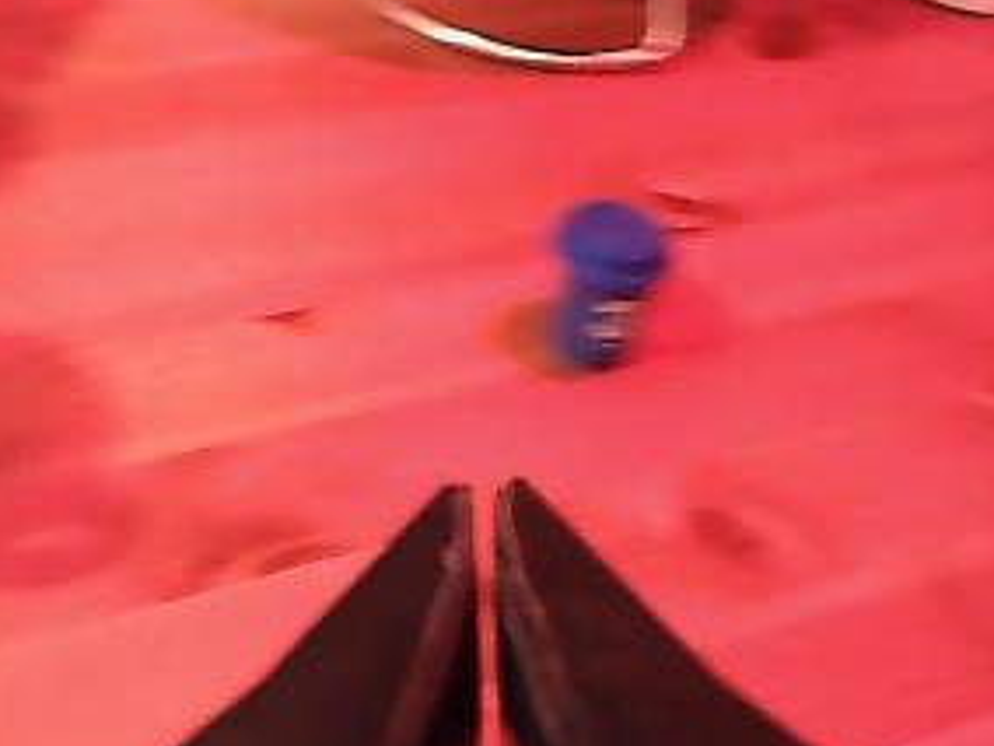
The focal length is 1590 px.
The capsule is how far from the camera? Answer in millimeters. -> 429 mm
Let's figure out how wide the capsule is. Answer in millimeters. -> 24 mm
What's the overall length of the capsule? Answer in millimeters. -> 48 mm
